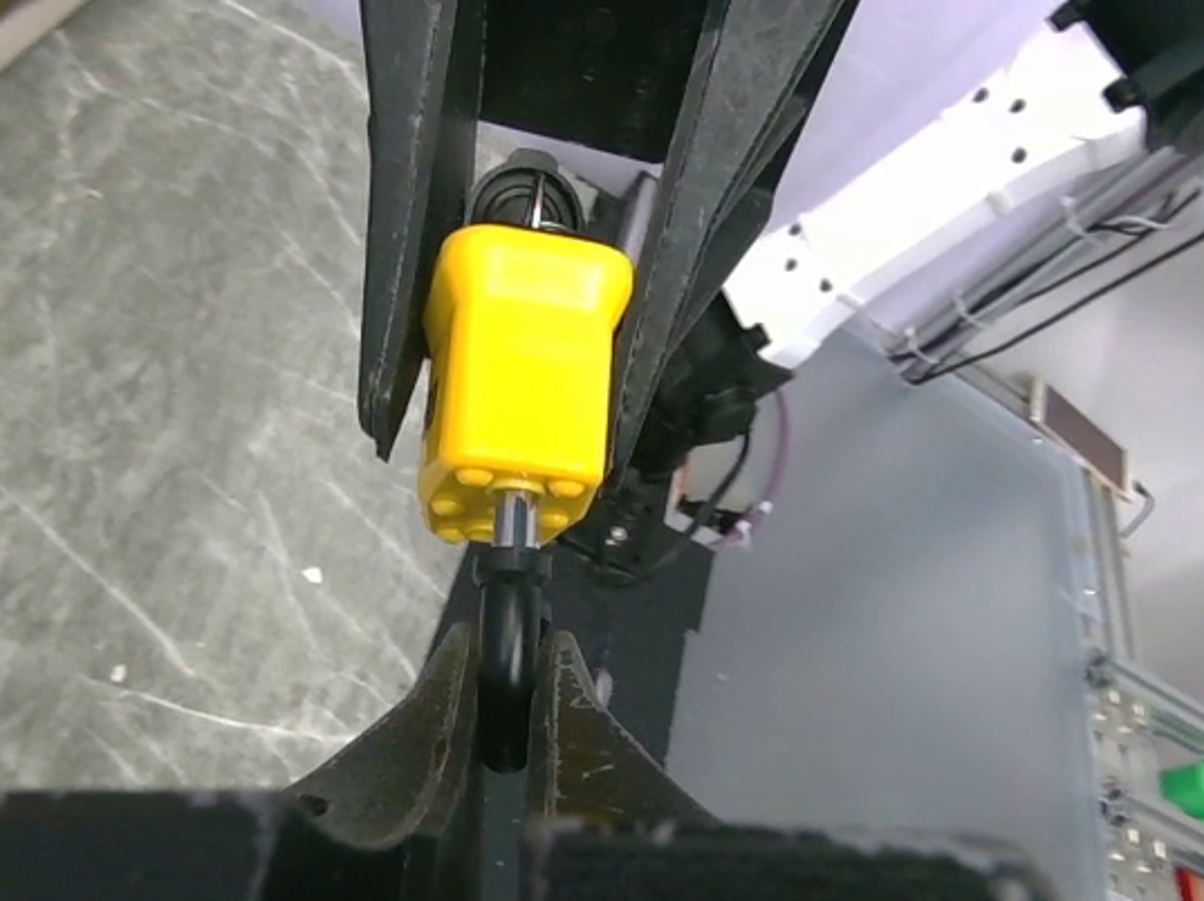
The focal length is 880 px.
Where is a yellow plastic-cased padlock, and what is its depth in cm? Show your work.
Pixel: (525, 303)
Opposite edges: (499, 496), (538, 232)
Size in the image = √((538 - 499)² + (496 - 232)²) = 267 px
True size ≈ 3.7 cm
Depth = focal length · true size / size in the image = 880 · 3.7 / 267 = 12.2 cm
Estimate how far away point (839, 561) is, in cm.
65.9
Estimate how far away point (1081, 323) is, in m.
0.881
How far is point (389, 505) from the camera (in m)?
0.508
